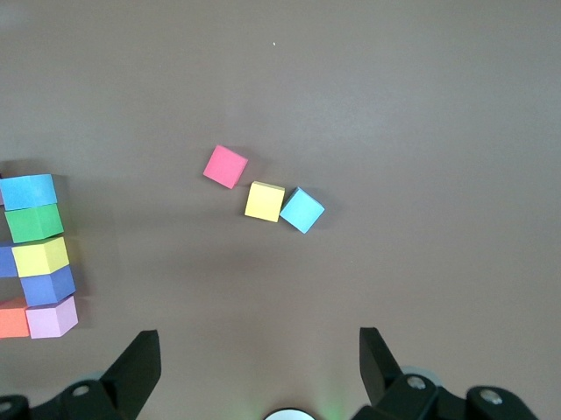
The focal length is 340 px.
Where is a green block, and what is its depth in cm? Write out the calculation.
Location: (33, 223)
Endpoints: (32, 207), (37, 240)
Size in pixels = sqrt((37 - 32)^2 + (240 - 207)^2) = 33 px
Physical size: about 6.3 cm
Distance from the camera = focal length * physical size / size in pixels = 340 * 6.3 / 33 = 64.9 cm
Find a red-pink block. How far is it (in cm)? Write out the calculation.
Location: (224, 168)
Endpoints: (217, 182), (233, 151)
Size in pixels = sqrt((233 - 217)^2 + (182 - 151)^2) = 35 px
Physical size: about 6.2 cm
Distance from the camera = focal length * physical size / size in pixels = 340 * 6.2 / 35 = 60.2 cm
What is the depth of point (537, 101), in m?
0.637
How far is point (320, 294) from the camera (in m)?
0.708
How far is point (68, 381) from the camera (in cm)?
75.3
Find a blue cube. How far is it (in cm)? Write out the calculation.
Location: (301, 210)
Endpoints: (287, 199), (314, 221)
Size in pixels = sqrt((314 - 287)^2 + (221 - 199)^2) = 35 px
Physical size: about 6.5 cm
Distance from the camera = focal length * physical size / size in pixels = 340 * 6.5 / 35 = 63.1 cm
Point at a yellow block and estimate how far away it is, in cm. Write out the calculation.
Location: (266, 197)
Endpoints: (248, 197), (281, 205)
Size in pixels = sqrt((281 - 248)^2 + (205 - 197)^2) = 34 px
Physical size: about 6.2 cm
Distance from the camera = focal length * physical size / size in pixels = 340 * 6.2 / 34 = 62.0 cm
